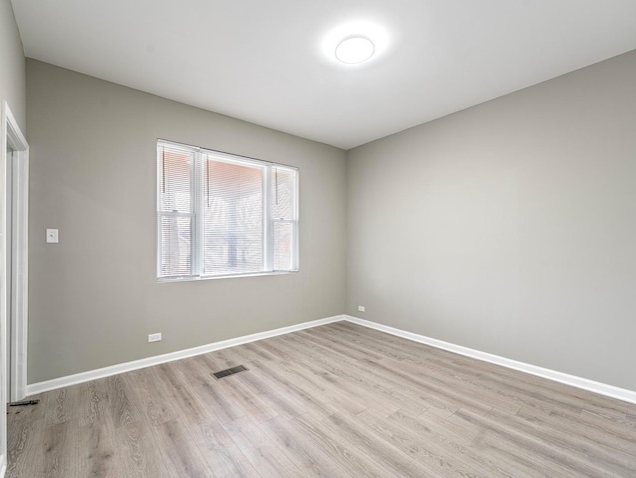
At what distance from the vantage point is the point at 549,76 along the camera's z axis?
113 inches

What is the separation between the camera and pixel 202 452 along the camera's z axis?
6.17 ft

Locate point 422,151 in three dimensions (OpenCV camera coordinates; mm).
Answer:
(1436, -1194, 4005)

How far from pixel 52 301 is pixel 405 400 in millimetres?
3271

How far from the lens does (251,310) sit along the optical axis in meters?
3.99

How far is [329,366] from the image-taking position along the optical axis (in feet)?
10.5

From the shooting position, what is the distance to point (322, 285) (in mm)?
4832

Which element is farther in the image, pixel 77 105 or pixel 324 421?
pixel 77 105

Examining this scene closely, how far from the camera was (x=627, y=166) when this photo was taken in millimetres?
2508

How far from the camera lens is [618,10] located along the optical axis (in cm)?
206

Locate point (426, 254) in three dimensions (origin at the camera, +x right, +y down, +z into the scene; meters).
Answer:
(1.48, 0.21, 3.97)

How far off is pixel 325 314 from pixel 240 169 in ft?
8.68

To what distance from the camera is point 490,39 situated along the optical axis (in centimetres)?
235

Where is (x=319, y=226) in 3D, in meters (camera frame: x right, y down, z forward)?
(0.03, -0.20, 4.80)

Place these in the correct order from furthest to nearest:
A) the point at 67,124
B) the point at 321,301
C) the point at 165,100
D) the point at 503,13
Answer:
the point at 321,301, the point at 165,100, the point at 67,124, the point at 503,13

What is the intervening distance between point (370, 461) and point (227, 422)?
1.08 metres

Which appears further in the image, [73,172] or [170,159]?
[170,159]

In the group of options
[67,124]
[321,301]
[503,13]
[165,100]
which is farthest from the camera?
[321,301]

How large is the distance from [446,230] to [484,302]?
3.15 feet

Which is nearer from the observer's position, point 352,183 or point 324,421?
point 324,421

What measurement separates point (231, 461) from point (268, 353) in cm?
173

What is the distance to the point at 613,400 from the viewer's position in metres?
2.48

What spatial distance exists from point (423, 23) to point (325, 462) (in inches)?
121
